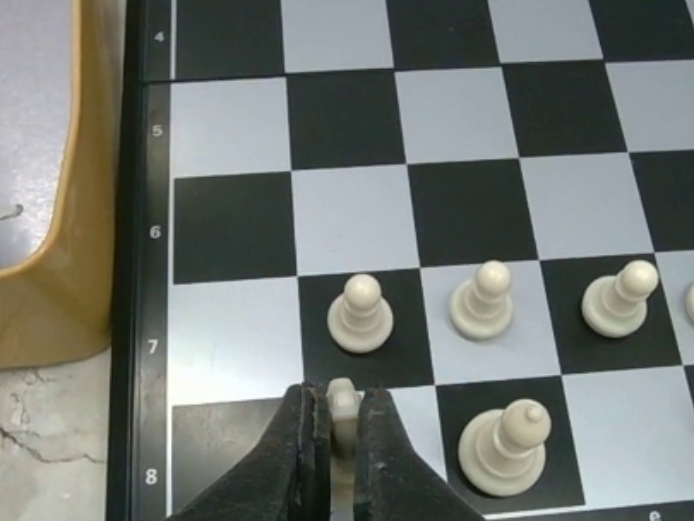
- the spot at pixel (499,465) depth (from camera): 16.1 cm.
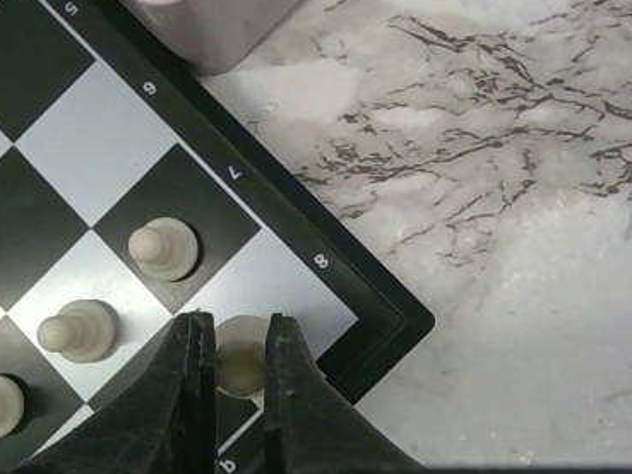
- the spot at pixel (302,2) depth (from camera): 20.7 cm.
